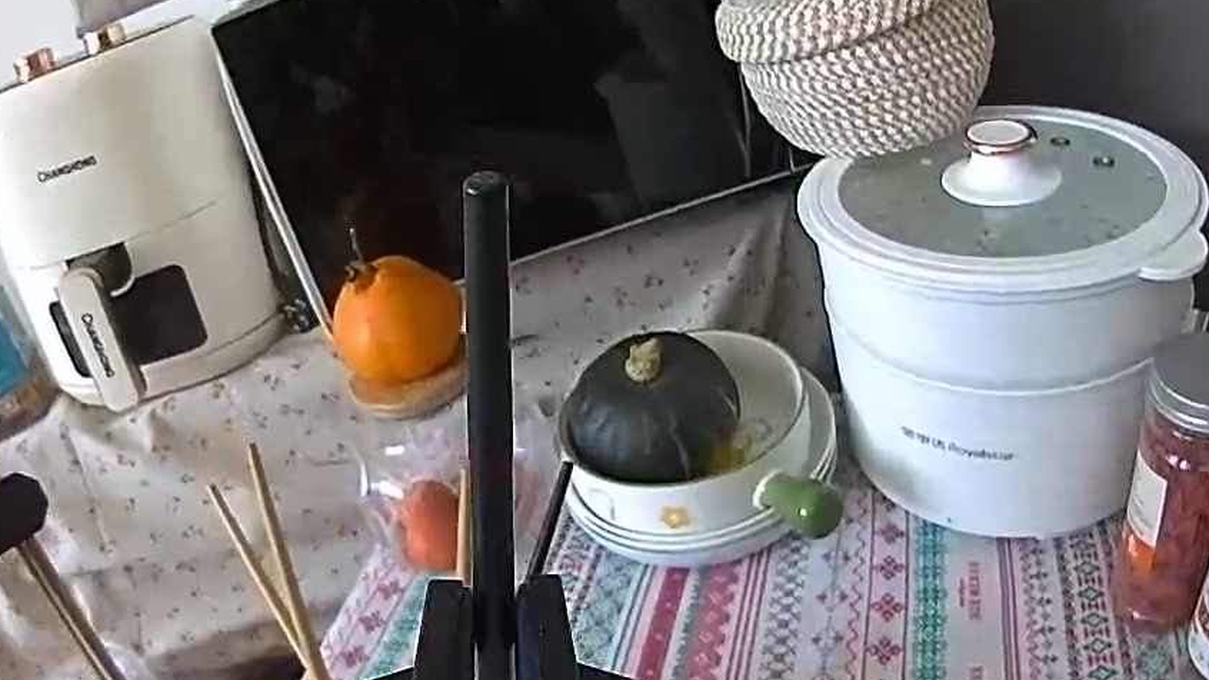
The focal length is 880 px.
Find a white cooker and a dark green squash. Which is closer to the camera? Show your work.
White cooker: at (1012, 273), depth ~ 33.5 cm
Dark green squash: at (655, 402), depth ~ 48.1 cm
Comparison: 33.5 < 48.1
Closer to the camera: white cooker
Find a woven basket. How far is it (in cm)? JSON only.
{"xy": [862, 47], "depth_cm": 41.3}
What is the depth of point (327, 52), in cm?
54.5
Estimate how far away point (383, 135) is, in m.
0.58
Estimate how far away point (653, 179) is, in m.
0.63
